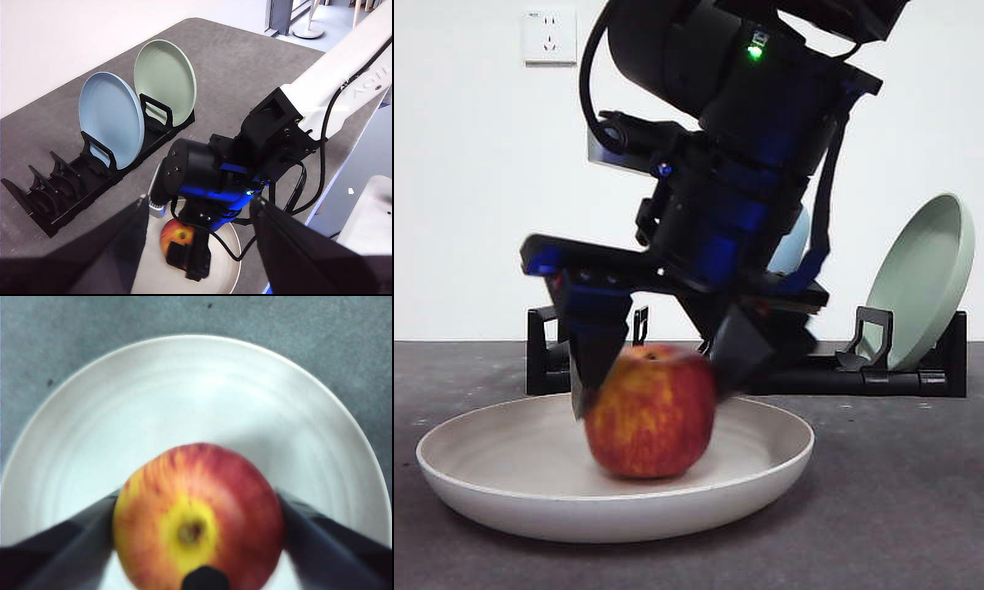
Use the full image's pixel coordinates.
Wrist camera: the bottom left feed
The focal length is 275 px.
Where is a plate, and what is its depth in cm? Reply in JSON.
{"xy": [184, 375], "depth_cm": 16.5}
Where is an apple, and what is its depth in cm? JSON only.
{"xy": [196, 504], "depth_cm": 9.3}
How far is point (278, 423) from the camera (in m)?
0.157
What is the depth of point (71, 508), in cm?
16.7
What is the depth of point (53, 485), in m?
0.172
